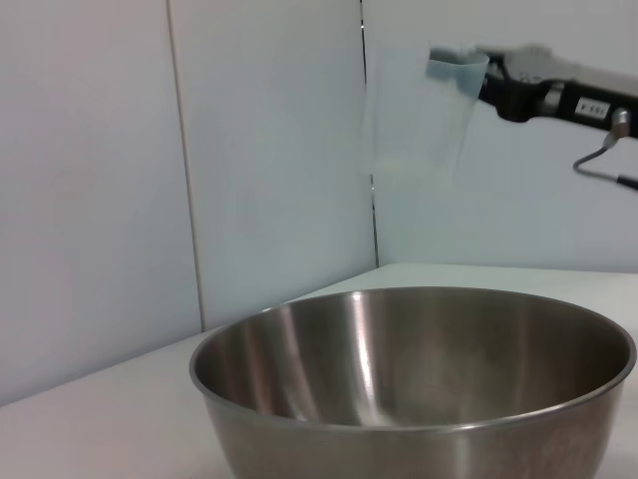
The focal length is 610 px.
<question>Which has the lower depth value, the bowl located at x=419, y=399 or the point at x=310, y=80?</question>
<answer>The bowl located at x=419, y=399, by the look of it.</answer>
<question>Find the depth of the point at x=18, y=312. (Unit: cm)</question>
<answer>52.3 cm, roughly.</answer>
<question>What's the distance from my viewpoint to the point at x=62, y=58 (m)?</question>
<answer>Somewhere near 0.546 m.</answer>
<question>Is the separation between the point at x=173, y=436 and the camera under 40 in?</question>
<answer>Yes</answer>
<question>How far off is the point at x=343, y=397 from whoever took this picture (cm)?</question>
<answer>Estimated at 38.4 cm.</answer>
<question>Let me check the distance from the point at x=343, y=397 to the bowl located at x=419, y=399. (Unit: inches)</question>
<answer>Around 1.9 in.</answer>
